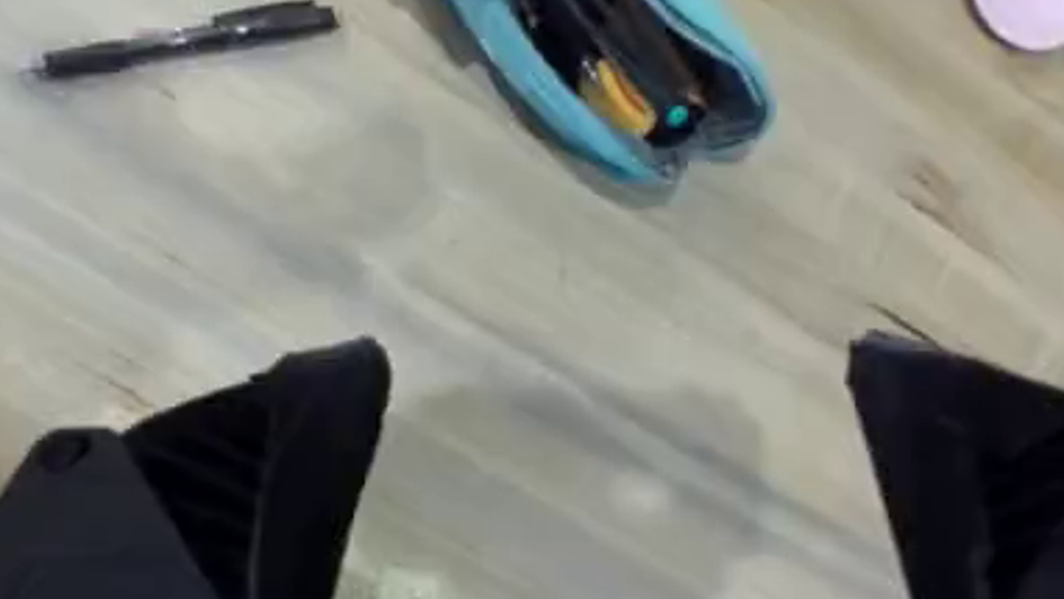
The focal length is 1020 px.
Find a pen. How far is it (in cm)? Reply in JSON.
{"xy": [274, 23], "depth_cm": 47.4}
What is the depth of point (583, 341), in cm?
51.2
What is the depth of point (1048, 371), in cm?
57.2
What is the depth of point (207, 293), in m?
0.473
